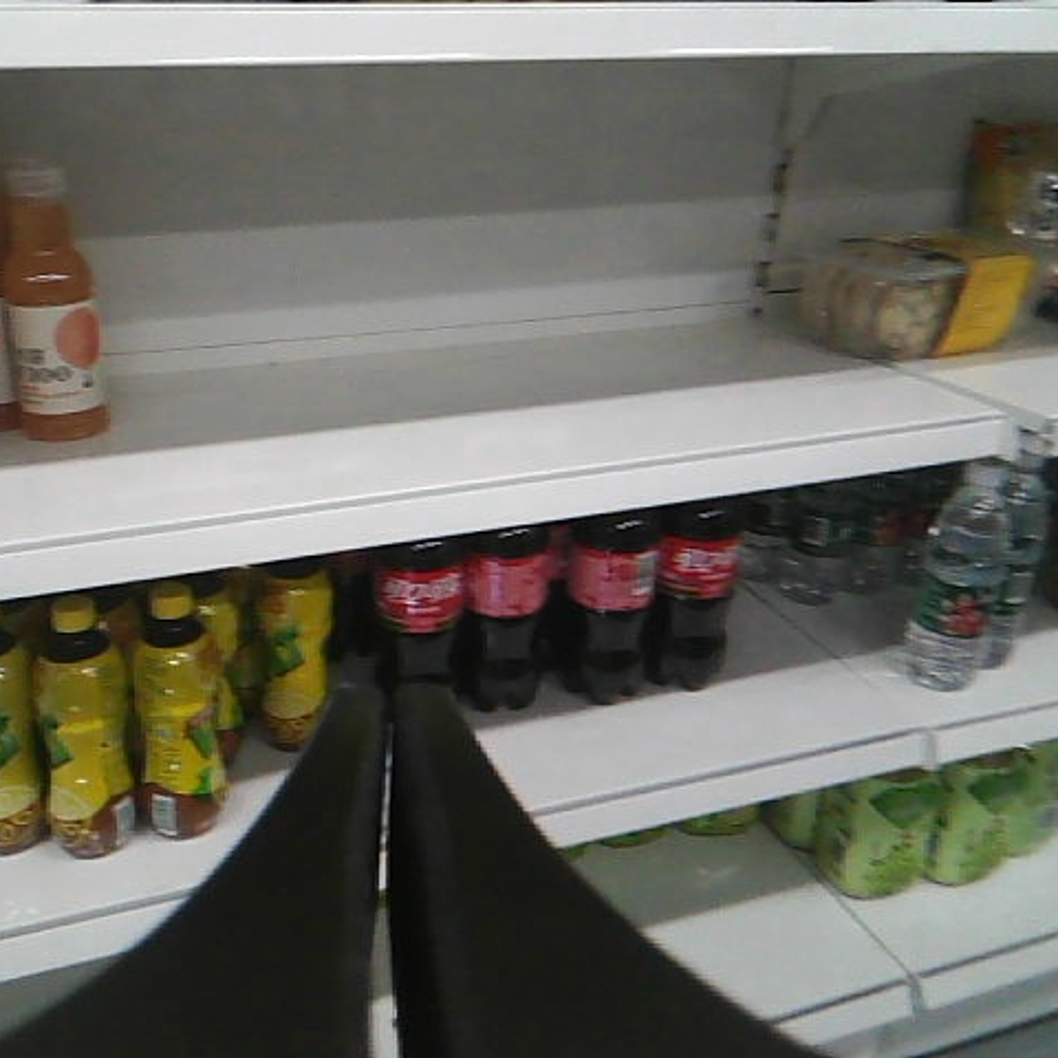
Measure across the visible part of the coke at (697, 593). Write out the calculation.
Physical size ~ 6.7 cm
Opposite edges: (657, 587), (729, 598)
Size in the image = sqrt((729 - 657)**2 + (598 - 587)**2) = 73 px
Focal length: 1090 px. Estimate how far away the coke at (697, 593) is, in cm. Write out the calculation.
Distance from the camera = focal length * physical size / size in the image = 1090 * 6.7 / 73 = 100.0 cm
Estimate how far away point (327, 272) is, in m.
1.002
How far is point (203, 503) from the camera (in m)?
0.717
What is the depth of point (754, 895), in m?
1.127
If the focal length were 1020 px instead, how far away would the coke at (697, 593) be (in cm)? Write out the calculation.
Distance from the camera = focal length * physical size / size in the image = 1020 * 6.7 / 73 = 93.6 cm
